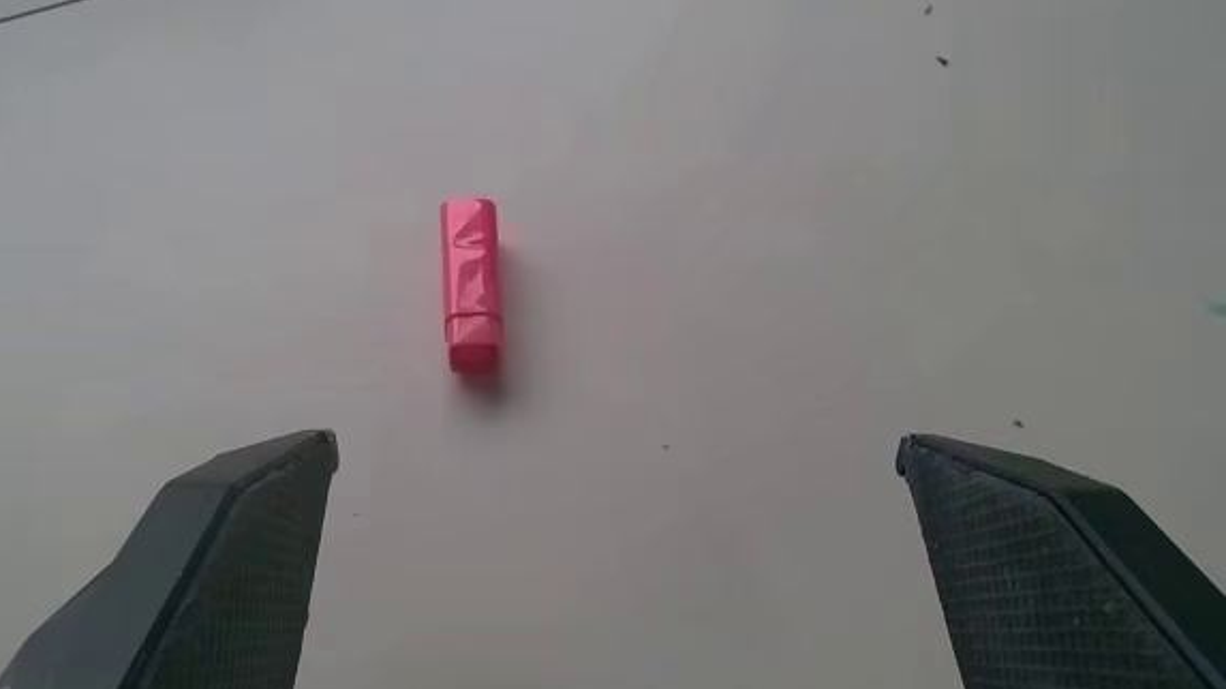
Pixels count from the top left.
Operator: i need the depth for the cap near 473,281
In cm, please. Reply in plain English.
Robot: Seen from the camera, the cap near 473,281 lies at a depth of 15 cm.
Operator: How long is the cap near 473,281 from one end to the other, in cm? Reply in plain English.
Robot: The span of the cap near 473,281 along its longest direction is 3 cm.
